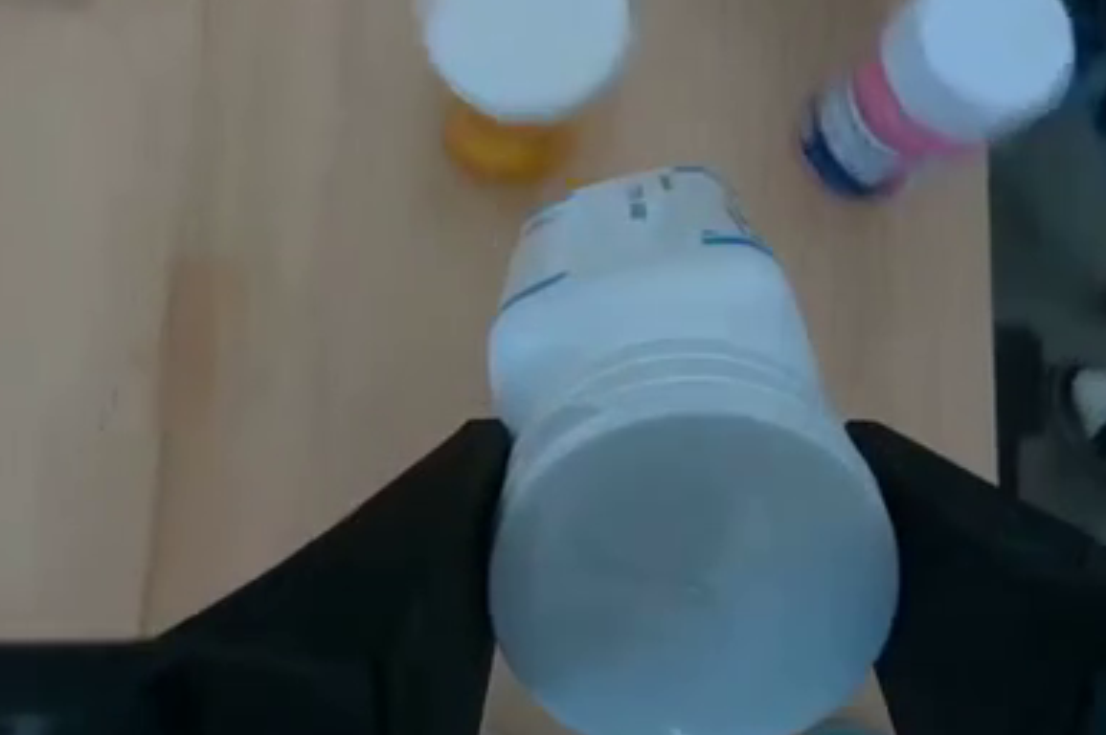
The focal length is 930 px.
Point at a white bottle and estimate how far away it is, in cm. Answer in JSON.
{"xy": [682, 478], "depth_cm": 8.3}
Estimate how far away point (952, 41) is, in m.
0.209
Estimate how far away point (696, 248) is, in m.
0.112
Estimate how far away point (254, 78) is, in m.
0.411
